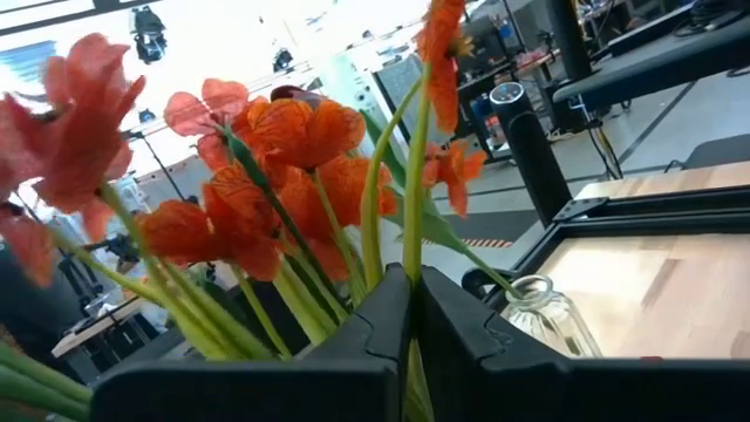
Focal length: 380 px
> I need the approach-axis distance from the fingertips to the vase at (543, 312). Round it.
15 centimeters
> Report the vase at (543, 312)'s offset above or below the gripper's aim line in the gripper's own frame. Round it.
Down: 11 centimeters
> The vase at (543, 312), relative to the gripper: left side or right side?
Right
